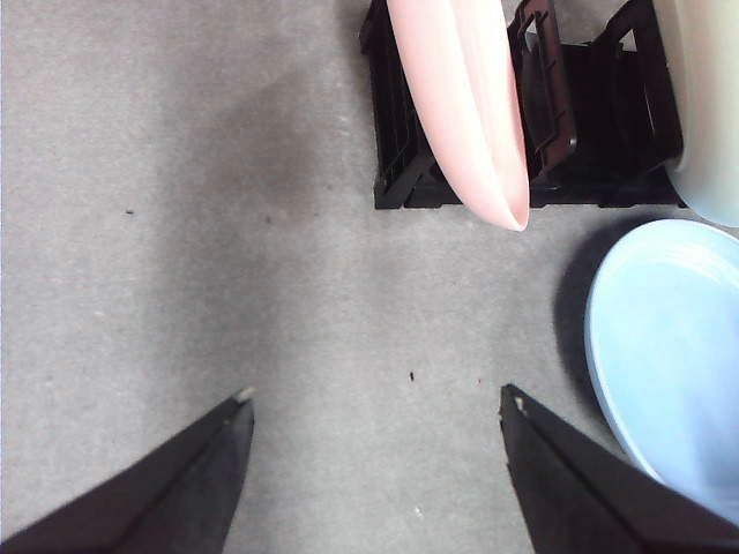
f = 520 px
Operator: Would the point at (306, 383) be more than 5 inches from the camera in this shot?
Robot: Yep
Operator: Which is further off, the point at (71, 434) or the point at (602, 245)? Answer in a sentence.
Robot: Of the pair the point at (71, 434) and the point at (602, 245), the one farther out is the point at (602, 245).
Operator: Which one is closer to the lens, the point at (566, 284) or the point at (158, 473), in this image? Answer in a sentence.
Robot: For the point at (566, 284) versus the point at (158, 473), closer to the camera is the point at (158, 473).
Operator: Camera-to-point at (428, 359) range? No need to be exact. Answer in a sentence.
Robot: The point at (428, 359) lies at roughly 12 inches from the camera.
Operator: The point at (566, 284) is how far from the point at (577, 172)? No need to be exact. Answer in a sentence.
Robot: The distance separating the point at (577, 172) and the point at (566, 284) is roughly 3 inches.
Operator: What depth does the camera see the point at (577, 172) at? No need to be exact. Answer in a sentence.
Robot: The camera's distance to the point at (577, 172) comes out to 14 inches.
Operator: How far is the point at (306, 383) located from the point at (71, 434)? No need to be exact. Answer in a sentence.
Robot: The direct distance between the point at (306, 383) and the point at (71, 434) works out to 5 inches.
